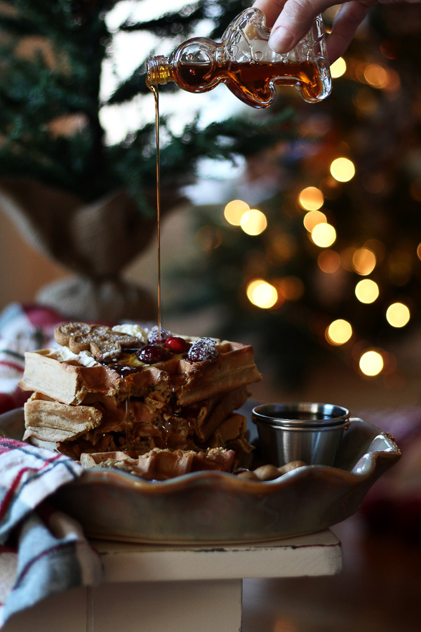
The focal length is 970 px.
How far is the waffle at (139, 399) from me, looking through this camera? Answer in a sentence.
From where the picture was taken, the waffle at (139, 399) is about 22.3 inches away.
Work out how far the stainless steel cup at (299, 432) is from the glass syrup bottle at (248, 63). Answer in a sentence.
A straight line from the stainless steel cup at (299, 432) to the glass syrup bottle at (248, 63) would be 8.7 inches long.
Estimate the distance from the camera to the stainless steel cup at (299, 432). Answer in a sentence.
The distance from the camera to the stainless steel cup at (299, 432) is 22.4 inches.
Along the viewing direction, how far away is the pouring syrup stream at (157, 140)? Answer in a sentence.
The distance between the lens and the pouring syrup stream at (157, 140) is 24.1 inches.
